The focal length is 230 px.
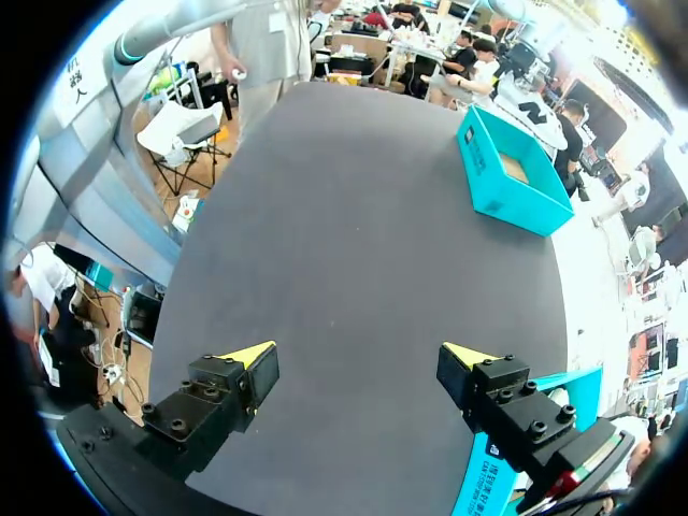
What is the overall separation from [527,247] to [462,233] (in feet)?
0.739

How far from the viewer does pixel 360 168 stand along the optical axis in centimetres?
51.1

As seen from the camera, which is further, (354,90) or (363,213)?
(354,90)

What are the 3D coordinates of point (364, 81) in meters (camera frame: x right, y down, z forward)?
(0.055, -1.875, 1.756)

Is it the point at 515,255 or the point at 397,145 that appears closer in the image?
the point at 515,255

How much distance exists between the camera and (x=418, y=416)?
1.028 ft

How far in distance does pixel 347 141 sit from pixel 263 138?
9.47 inches

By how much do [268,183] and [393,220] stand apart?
29.4cm

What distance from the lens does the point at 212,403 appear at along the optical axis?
0.171 ft

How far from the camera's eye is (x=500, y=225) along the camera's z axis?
0.506 meters

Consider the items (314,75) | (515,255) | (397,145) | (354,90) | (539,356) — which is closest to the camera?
(539,356)

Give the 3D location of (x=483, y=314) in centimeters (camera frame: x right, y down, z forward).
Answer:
(25.0, 10.1, 40.2)

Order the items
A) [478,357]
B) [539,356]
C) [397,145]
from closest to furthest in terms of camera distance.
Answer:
[478,357] < [539,356] < [397,145]

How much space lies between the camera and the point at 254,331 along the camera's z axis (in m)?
0.337

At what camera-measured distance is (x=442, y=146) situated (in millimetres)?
606

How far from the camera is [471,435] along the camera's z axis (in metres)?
0.300

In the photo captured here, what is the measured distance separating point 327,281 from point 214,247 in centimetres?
24.1

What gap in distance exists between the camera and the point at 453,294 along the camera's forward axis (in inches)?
16.21

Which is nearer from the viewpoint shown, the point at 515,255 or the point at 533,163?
the point at 515,255

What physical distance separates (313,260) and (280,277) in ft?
0.222

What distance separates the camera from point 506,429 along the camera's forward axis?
0.140 ft

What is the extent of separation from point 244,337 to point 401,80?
297.6cm

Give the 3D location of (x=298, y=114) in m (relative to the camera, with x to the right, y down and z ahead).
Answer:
(-0.196, -0.480, 0.591)
